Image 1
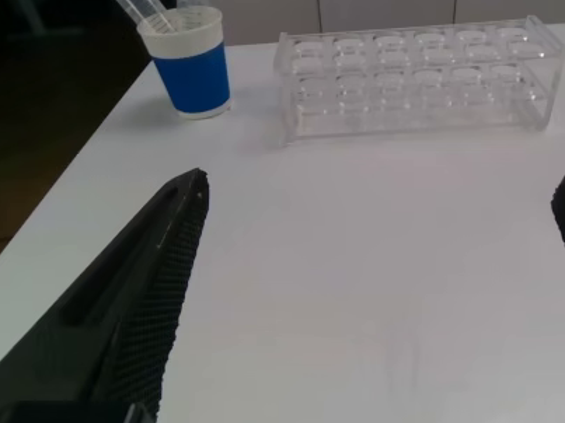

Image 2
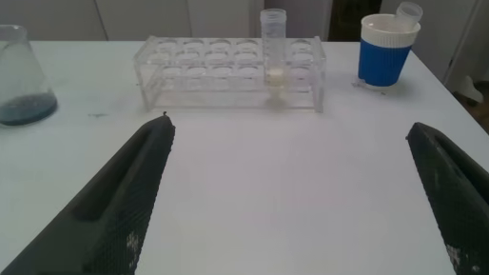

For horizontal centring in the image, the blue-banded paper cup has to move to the left.
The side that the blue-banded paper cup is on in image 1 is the left.
